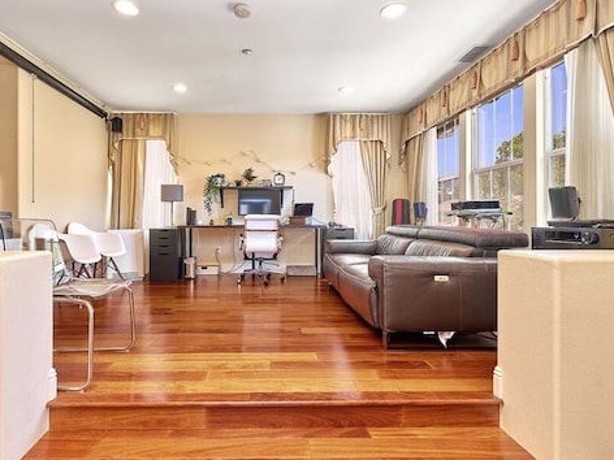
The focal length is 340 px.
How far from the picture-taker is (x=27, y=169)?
3.11 metres

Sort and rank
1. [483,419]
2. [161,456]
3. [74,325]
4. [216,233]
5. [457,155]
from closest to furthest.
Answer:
1. [161,456]
2. [483,419]
3. [74,325]
4. [457,155]
5. [216,233]

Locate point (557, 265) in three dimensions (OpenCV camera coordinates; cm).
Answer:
(88, 13, 136)

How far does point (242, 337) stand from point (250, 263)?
312cm

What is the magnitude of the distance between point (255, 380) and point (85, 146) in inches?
162

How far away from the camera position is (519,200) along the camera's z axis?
11.7 ft

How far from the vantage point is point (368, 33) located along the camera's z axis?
119 inches

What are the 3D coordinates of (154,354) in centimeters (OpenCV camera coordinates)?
(-94, 76, 201)

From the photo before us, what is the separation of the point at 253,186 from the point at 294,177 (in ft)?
2.30

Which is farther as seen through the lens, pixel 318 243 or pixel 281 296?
pixel 318 243

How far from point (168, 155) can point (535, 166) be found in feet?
14.7

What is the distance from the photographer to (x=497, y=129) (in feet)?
12.6

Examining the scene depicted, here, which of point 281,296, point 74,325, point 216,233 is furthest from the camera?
point 216,233

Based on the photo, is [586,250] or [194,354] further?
[194,354]

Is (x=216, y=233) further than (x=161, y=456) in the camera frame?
Yes

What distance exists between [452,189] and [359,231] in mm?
1385

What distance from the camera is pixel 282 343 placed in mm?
2289

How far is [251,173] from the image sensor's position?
5192 millimetres

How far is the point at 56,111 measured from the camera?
3.56m

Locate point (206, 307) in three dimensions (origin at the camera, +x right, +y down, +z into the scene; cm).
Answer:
(-98, 74, 320)

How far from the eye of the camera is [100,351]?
1989mm

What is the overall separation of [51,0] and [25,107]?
1.31m

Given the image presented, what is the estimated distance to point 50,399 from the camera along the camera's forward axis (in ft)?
4.57
